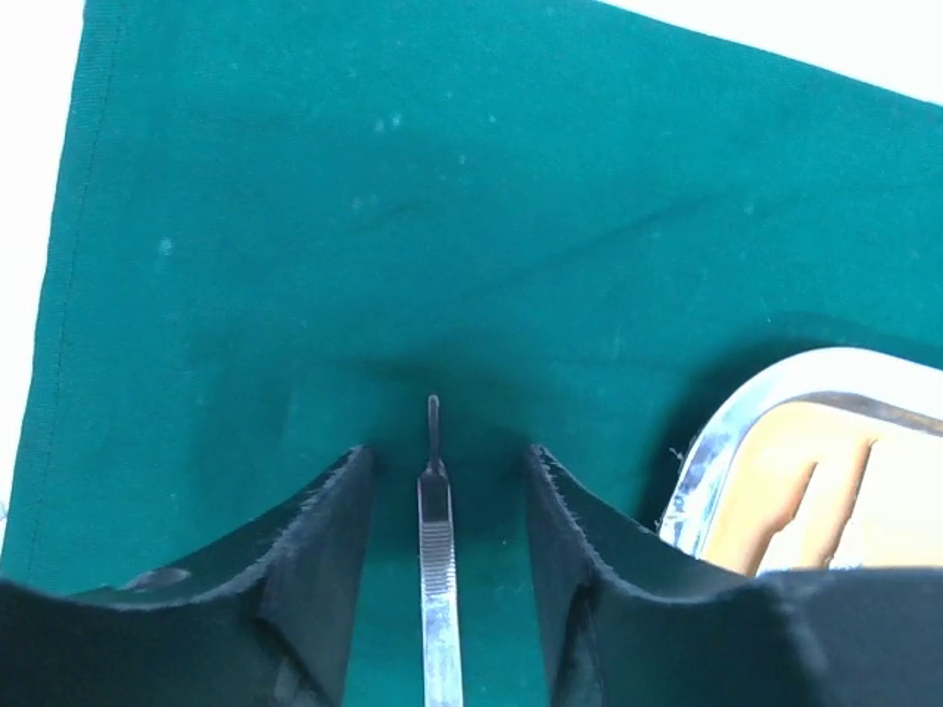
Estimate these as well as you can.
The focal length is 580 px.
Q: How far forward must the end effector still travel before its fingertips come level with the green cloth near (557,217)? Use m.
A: 0.039 m.
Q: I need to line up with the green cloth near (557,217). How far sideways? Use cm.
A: 2.7 cm right.
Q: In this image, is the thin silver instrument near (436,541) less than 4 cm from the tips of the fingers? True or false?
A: True.
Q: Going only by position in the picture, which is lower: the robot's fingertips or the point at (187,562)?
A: The point at (187,562).
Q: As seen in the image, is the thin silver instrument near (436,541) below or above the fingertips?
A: Below.
